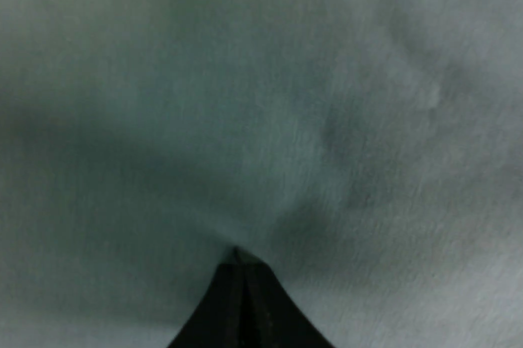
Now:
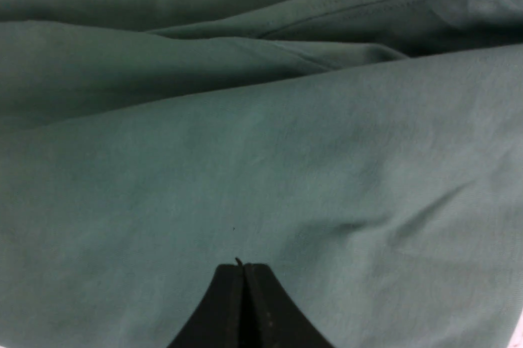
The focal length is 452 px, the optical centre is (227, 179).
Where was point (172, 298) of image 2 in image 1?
out of view
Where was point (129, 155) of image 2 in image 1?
out of view
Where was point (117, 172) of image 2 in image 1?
out of view
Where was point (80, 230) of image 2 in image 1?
out of view
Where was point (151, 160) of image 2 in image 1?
out of view
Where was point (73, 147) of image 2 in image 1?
out of view
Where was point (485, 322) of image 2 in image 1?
out of view
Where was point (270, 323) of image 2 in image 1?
on the gripper
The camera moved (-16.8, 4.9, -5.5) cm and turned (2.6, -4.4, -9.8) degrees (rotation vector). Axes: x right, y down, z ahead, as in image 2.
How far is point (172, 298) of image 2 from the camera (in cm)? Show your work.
In image 1: out of view, so can't triangulate
Estimated depth ≈ 22.1 cm
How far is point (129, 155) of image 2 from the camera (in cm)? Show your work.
In image 1: out of view, so can't triangulate
Estimated depth ≈ 21.1 cm
